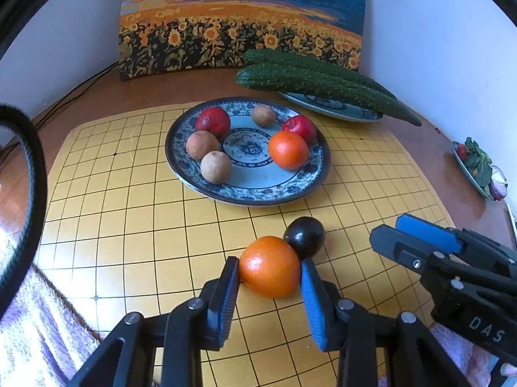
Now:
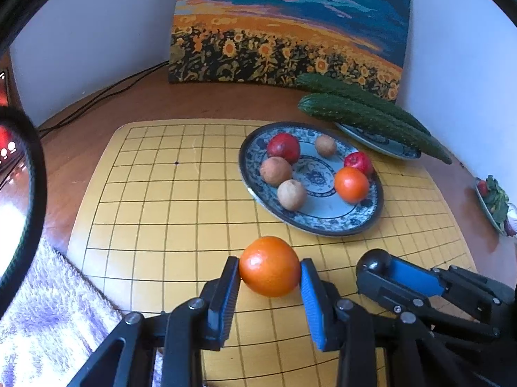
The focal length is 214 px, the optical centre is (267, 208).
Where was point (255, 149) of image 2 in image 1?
[186, 129]
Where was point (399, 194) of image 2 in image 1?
[357, 159]
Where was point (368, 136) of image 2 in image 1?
[321, 103]
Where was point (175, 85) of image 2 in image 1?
[126, 83]
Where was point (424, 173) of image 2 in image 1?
[390, 137]
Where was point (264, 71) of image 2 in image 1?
[211, 55]
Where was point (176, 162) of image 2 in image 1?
[115, 154]
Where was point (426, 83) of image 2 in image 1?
[390, 49]
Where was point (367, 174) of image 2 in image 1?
[309, 138]
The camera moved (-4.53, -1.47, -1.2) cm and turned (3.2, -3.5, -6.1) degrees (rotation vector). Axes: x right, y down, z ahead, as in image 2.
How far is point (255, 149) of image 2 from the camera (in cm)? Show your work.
Match in image 1: (186, 129)
Lens distortion: too large to triangulate
Depth ≈ 20.3 cm
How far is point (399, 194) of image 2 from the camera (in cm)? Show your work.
Match in image 1: (357, 159)
Lens distortion: too large to triangulate
Depth ≈ 22.7 cm
